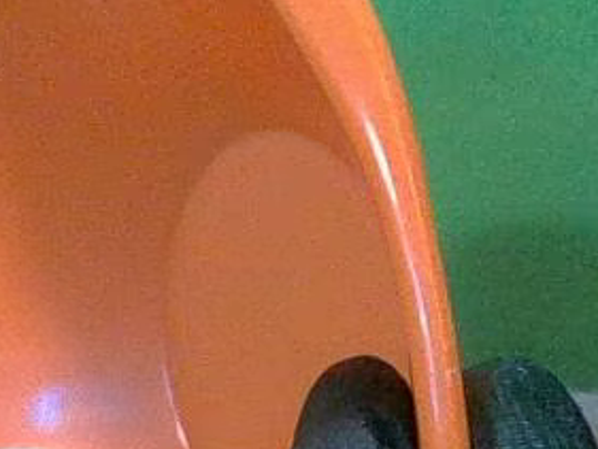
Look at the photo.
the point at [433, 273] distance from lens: 6.7 cm
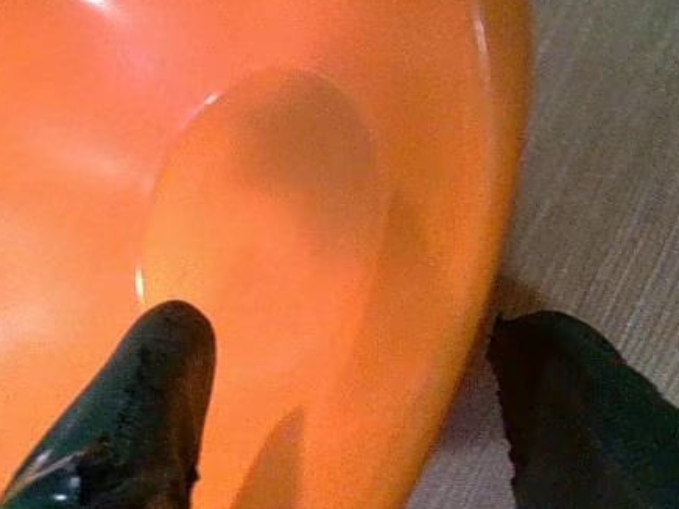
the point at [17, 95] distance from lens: 18.0 cm
